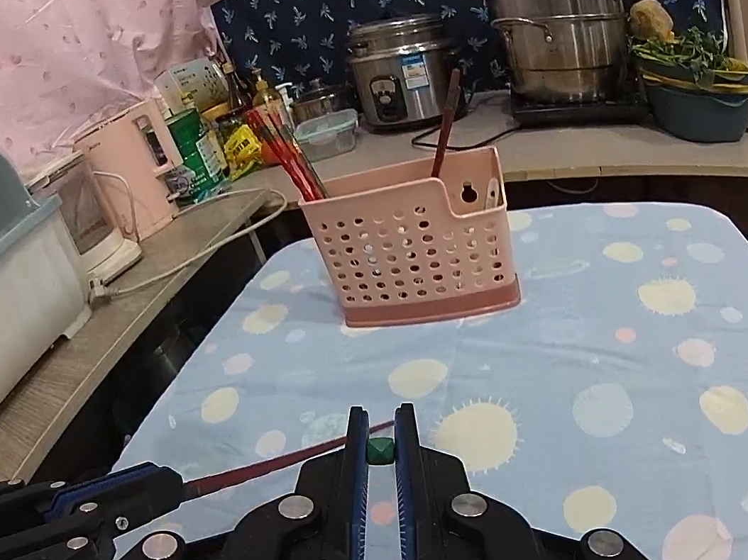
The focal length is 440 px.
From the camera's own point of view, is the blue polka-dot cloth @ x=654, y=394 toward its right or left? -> Right
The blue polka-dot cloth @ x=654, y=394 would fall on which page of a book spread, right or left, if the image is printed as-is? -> Right
